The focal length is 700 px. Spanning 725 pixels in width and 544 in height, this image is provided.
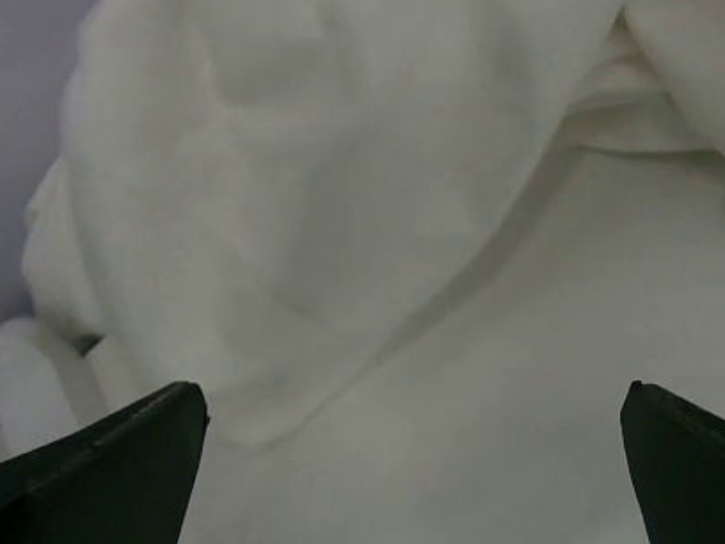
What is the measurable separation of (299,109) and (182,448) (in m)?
0.08

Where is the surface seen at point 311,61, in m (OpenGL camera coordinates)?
(-0.011, 0.046, -0.157)

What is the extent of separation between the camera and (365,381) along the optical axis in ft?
0.77

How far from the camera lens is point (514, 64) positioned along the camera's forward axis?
158mm

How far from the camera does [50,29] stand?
0.21 meters

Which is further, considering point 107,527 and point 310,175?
point 310,175

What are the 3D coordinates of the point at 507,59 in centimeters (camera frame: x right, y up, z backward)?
(3.3, 4.8, -15.8)

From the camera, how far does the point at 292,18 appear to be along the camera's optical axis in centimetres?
15.3

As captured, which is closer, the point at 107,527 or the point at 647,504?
the point at 107,527

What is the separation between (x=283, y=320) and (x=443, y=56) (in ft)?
0.28

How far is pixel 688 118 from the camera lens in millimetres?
191

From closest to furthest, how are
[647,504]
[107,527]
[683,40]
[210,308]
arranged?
[107,527], [647,504], [683,40], [210,308]

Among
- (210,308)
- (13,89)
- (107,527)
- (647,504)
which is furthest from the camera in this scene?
(13,89)

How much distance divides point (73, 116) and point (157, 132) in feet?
0.07

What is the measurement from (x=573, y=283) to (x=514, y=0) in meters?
0.10

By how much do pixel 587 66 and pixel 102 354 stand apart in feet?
0.67

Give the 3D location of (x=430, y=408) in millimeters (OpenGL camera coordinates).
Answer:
(22, -44, -225)

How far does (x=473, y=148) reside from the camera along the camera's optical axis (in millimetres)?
171

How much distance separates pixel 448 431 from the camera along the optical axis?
22.0 centimetres

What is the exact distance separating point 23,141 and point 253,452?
0.417 feet

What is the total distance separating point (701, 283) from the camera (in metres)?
0.20

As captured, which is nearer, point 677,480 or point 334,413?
point 677,480

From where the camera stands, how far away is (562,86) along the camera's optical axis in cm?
16.4
